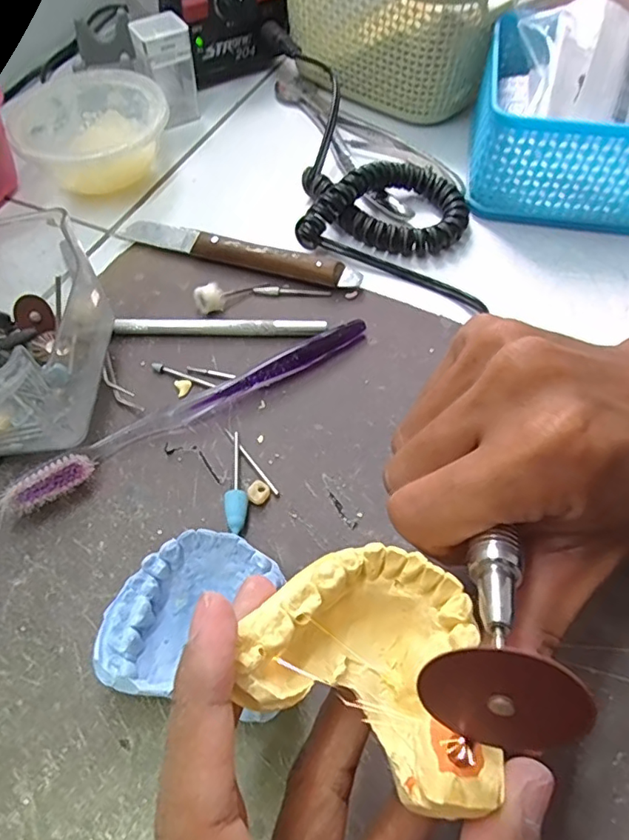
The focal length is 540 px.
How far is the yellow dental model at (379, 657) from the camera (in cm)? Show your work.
Opposite edges: (413, 551), (413, 813)
Actual size parallel to the image plane ≈ 6.7 cm
Apparent size = 813 - 551 = 262 px
Depth = focal length · actual size / apparent size = 540 · 6.7 / 262 = 13.8 cm
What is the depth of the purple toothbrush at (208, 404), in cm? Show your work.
Opposite edges: (0, 508), (363, 320)
Actual size parallel to the image plane ≈ 19.7 cm
Apparent size = √((363 - 0)² + (508 - 320)²) = 409 px
Depth = focal length · actual size / apparent size = 540 · 19.7 / 409 = 26.0 cm
